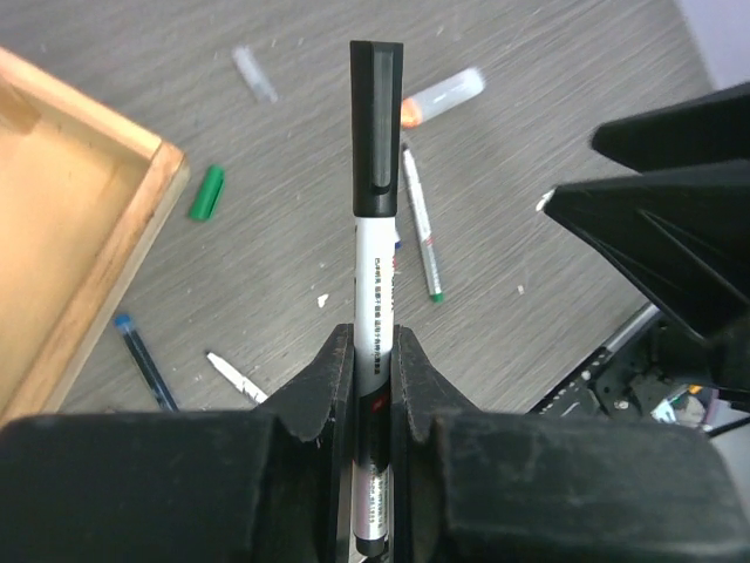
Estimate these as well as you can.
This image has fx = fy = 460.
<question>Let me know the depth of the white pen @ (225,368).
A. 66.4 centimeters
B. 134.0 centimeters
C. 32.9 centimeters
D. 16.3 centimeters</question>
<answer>C</answer>
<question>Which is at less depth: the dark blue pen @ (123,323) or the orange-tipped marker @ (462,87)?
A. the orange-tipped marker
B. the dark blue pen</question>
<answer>B</answer>
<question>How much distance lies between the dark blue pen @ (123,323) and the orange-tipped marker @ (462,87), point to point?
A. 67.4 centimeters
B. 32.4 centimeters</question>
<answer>B</answer>
